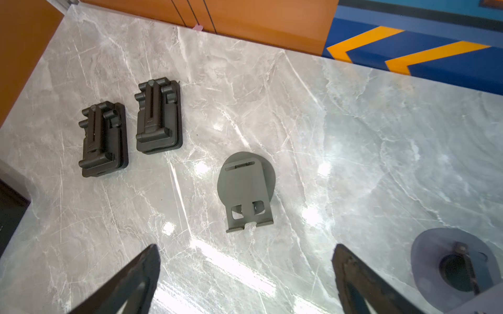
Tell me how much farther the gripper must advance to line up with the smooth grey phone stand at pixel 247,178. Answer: 5.4 inches.
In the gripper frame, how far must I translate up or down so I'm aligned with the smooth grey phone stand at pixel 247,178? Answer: 1.9 inches down.
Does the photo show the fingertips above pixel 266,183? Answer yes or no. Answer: No.
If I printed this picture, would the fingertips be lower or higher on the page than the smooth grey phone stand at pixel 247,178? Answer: Lower.
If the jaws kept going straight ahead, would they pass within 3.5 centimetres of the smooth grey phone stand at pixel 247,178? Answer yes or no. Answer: No.
